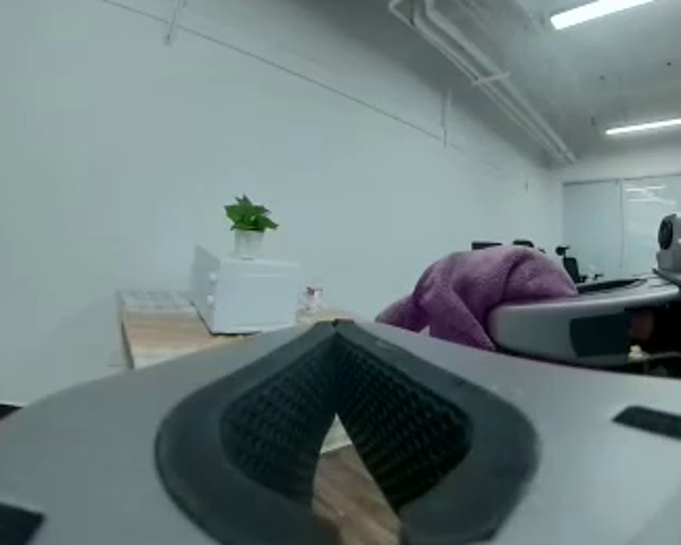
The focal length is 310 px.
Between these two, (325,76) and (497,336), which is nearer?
(497,336)

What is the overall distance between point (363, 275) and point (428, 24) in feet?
6.608

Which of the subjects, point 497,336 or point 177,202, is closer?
point 497,336

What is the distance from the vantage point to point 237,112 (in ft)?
5.097

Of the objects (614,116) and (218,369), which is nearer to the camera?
(218,369)

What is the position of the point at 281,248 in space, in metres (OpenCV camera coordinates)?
(-0.354, -0.138, 1.916)

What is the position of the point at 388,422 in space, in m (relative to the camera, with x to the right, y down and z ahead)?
(0.014, 0.044, 0.094)

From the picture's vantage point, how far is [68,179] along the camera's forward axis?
3.635 ft

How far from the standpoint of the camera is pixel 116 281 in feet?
4.427

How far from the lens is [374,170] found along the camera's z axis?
7.647ft

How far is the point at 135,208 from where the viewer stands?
1.337 metres

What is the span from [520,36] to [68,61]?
170.84 inches

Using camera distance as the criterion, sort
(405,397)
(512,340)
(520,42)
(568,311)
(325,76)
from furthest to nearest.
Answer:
1. (520,42)
2. (325,76)
3. (512,340)
4. (568,311)
5. (405,397)

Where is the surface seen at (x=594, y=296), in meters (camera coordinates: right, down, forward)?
(0.130, 0.020, 0.146)

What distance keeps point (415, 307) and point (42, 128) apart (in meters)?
1.672

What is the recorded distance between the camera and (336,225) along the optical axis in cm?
217.1

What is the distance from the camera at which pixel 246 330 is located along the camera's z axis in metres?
1.074

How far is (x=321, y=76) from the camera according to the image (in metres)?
1.867

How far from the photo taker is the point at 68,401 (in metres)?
0.065

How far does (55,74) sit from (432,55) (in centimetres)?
317.5

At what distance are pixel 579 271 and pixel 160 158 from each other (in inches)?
263.08

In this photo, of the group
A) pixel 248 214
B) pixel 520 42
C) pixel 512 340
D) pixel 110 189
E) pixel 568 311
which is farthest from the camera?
pixel 520 42

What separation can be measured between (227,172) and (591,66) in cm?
490.4
